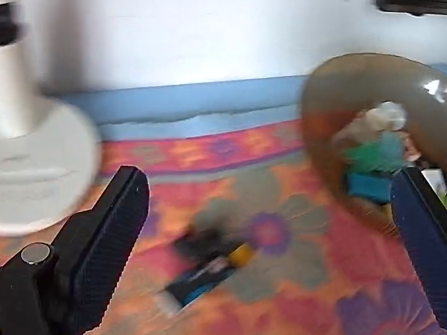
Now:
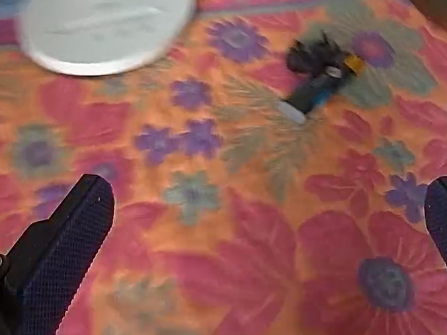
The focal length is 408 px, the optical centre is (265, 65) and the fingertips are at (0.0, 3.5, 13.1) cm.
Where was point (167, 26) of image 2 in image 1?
[68, 192]
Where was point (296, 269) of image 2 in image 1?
out of view
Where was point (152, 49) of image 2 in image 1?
[51, 215]
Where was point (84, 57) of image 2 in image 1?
out of view
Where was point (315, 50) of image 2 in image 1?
[202, 240]
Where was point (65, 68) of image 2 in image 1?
out of view
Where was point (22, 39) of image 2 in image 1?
out of view
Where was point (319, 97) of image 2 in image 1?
[198, 290]
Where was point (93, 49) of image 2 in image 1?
out of view
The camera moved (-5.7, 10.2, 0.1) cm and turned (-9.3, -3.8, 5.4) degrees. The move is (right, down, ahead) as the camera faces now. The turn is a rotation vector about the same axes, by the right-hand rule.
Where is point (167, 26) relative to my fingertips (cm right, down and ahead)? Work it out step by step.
Same point in image 1: (68, 192)
Lens distortion: too large to triangulate
Estimated depth ≈ 31.8 cm
Right of the camera ≈ -7.8 cm
Down from the camera ≈ -3.1 cm
From the fingertips = (right, down, depth) - fingertips = (-7.8, -3.1, 31.8) - (0.0, 3.5, 13.1) = (-7.8, -6.6, 18.7) cm
Between the fingers? no
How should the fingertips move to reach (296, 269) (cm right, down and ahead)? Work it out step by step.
Same point in image 1: out of view, so can't triangulate
Estimated depth ≈ 20.2 cm
Right of the camera ≈ 1.7 cm
Down from the camera ≈ 11.1 cm
From the fingertips = (right, down, depth) - fingertips = (1.7, 11.1, 20.2) - (0.0, 3.5, 13.1) = (1.7, 7.6, 7.1) cm
Between the fingers? no
